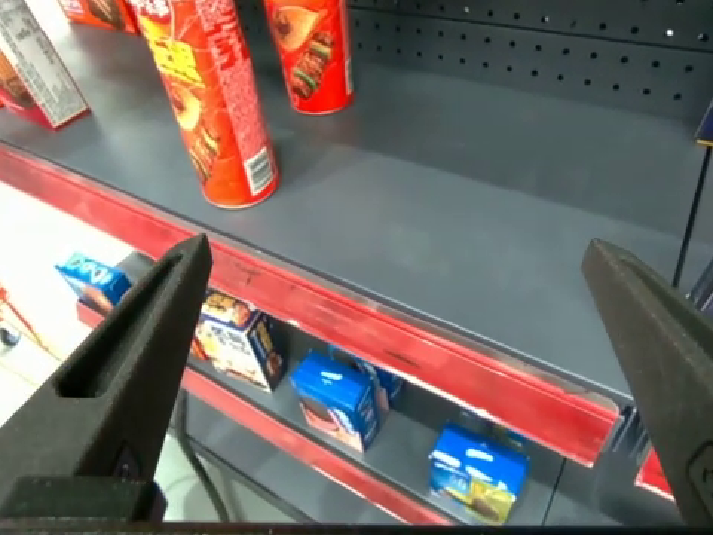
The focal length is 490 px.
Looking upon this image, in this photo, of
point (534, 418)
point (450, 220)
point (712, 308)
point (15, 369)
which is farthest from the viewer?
point (15, 369)

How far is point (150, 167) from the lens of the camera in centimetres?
44.8

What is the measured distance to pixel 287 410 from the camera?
689mm

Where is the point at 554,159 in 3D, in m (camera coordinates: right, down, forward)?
(0.161, -0.088, 0.388)

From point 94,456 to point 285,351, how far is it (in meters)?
0.66

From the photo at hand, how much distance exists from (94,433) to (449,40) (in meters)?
0.49

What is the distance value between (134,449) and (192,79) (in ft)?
0.96

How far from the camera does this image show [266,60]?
1.856 feet

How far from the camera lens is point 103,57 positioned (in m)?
0.62

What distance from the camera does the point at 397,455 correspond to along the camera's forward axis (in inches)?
24.49

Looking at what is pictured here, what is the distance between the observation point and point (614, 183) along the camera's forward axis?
1.188 ft

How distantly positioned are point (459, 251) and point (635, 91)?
0.23 metres

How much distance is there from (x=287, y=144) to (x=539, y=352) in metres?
0.29

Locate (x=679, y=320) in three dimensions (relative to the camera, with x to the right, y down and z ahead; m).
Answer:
(0.062, 0.010, 0.091)

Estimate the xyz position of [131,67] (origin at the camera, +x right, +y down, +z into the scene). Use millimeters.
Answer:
(-276, -246, 596)

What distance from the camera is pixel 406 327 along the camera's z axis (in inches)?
11.97

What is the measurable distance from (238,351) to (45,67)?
0.39 meters

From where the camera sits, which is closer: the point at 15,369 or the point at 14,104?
the point at 14,104

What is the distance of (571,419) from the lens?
26.9cm

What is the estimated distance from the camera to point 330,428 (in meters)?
0.63

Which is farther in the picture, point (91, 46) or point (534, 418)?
point (91, 46)

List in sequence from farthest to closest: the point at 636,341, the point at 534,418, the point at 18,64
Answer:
the point at 18,64 > the point at 534,418 > the point at 636,341
